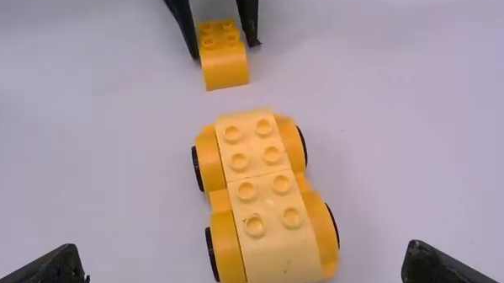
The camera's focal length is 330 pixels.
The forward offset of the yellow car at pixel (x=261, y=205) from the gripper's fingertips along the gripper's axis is 4.8 cm.
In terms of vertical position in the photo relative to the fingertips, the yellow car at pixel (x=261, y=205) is further up.
